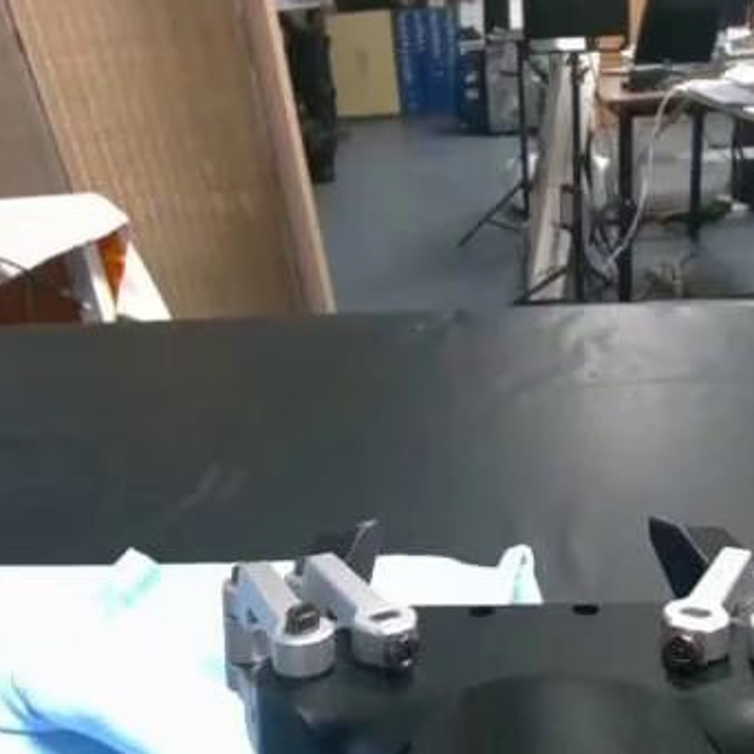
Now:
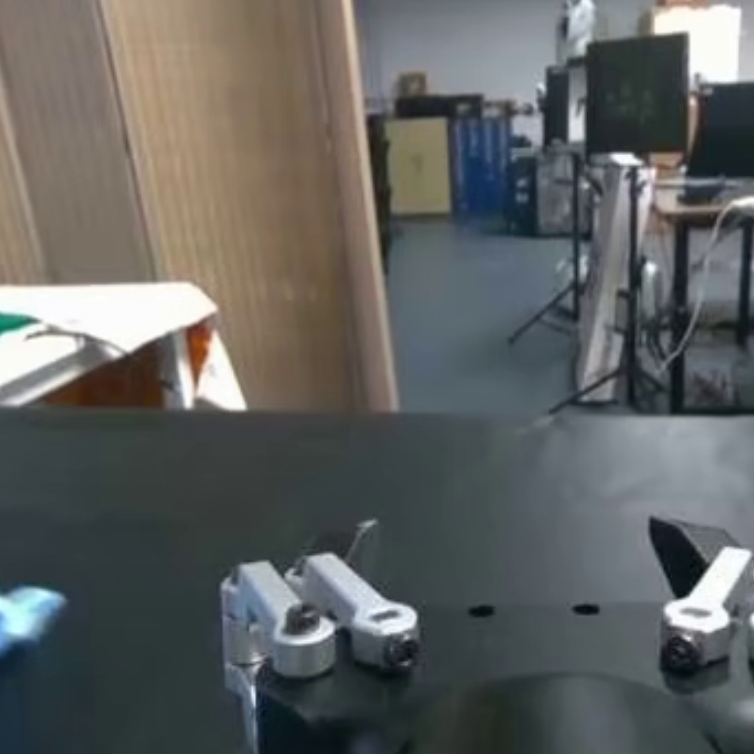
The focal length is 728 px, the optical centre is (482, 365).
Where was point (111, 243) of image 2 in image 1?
[18, 154]
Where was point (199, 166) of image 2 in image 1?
[104, 65]
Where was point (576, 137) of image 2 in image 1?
[516, 23]
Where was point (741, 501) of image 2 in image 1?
[633, 387]
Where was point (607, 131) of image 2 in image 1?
[544, 13]
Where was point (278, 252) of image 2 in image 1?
[202, 157]
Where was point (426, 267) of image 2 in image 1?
[374, 171]
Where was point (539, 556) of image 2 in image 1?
[417, 453]
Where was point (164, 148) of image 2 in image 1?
[62, 46]
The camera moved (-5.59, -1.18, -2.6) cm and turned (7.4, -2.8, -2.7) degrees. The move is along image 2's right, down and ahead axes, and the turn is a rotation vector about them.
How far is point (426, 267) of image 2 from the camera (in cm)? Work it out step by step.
Same point in image 1: (374, 171)
Lens distortion: small
Corrected for the turn = (374, 171) rotated by (-7.4, 2.8, 2.7) degrees = (419, 266)
Disparity in x = 419 - 426 = -7 px, too small to triangulate
Estimated depth ≈ 533.0 cm
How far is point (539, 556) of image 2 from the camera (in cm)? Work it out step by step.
Same point in image 1: (417, 453)
Lens distortion: small
Corrected for the turn = (417, 453) rotated by (-7.4, 2.8, 2.7) degrees = (445, 548)
Disparity in x = 445 - 539 = -94 px
Pixels from centre = 445 - 482 = -37 px
Depth = (focal length · move right - pixels from centre · move ahead) / disparity = (728 · (-5.59) - (-37) · (-2.6)) / (-94) = (-4069.52 - 96.2) / (-94) = -4165.72 / (-94) = 44.3 cm
